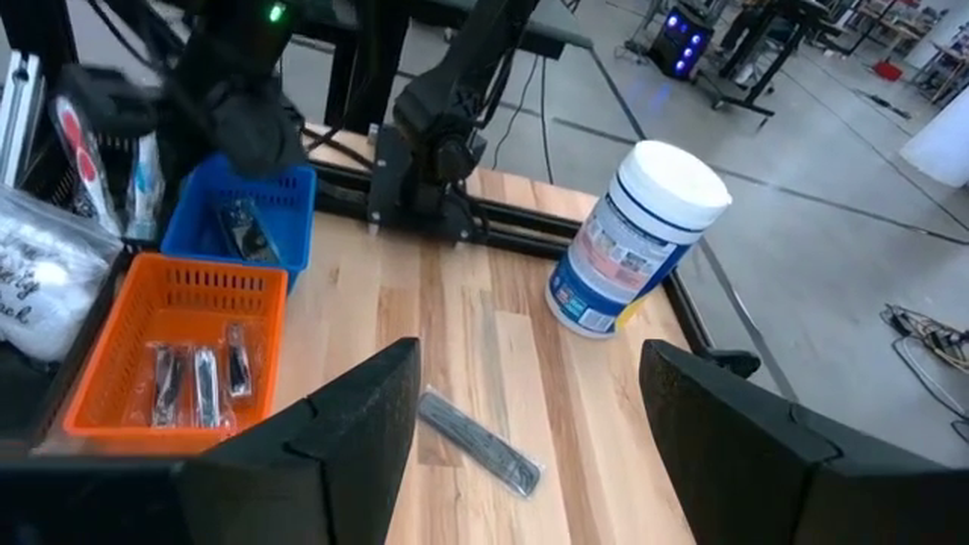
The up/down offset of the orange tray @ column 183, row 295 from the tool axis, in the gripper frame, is 108 millimetres down.
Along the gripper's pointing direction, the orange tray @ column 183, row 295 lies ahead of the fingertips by 287 millimetres.
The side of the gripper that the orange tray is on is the left.
